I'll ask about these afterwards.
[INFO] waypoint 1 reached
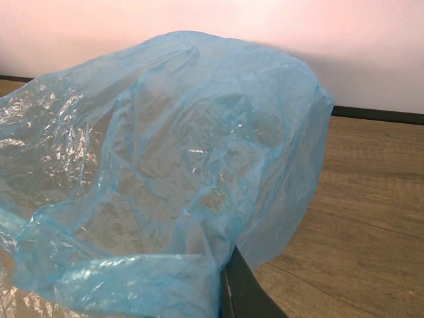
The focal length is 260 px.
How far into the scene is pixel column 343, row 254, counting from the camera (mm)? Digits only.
304

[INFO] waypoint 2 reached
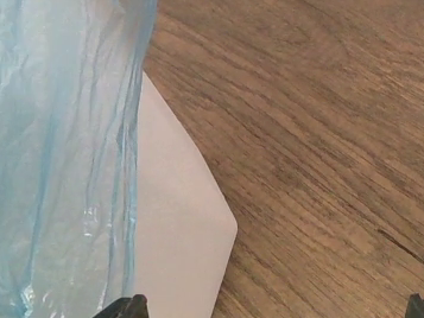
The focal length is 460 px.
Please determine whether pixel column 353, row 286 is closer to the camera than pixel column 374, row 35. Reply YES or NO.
YES.

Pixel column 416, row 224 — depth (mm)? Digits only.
229

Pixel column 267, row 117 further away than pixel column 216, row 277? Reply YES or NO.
YES.

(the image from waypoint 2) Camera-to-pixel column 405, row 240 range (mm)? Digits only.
228

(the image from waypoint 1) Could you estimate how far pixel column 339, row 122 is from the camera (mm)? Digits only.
406

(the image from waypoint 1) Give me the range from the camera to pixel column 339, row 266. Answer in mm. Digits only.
298

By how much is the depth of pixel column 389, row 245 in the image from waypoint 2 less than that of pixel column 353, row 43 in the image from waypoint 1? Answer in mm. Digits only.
117

